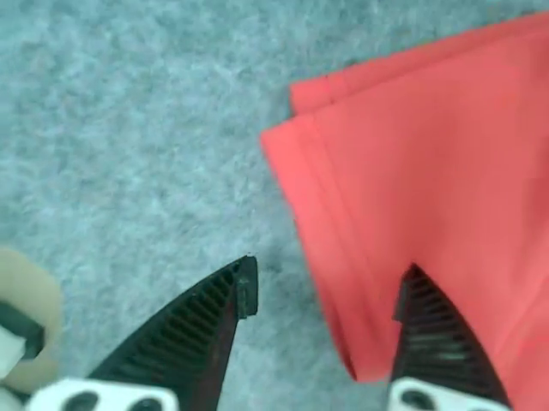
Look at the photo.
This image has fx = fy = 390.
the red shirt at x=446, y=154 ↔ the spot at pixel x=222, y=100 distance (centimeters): 7.5
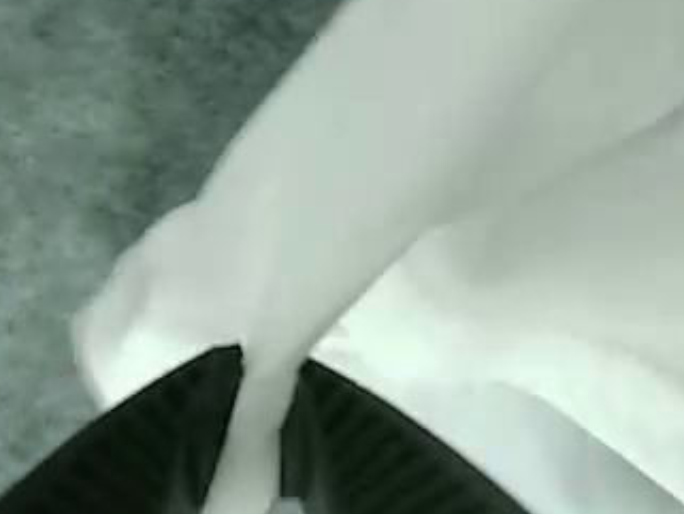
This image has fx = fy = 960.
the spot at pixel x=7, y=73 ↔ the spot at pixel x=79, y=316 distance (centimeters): 4.9
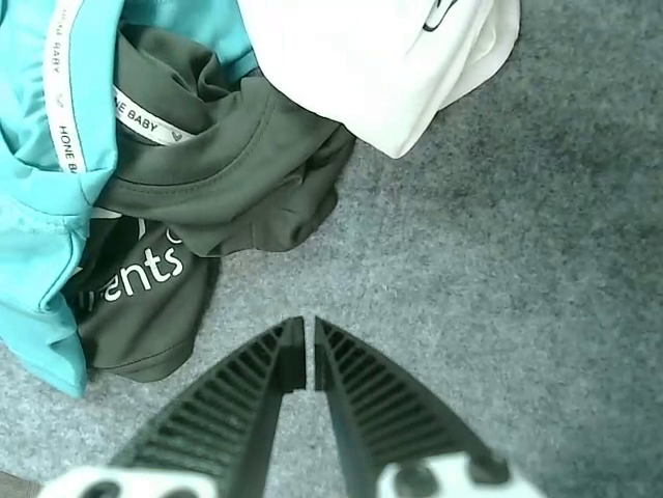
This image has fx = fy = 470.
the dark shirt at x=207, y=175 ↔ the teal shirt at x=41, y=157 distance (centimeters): 6.6
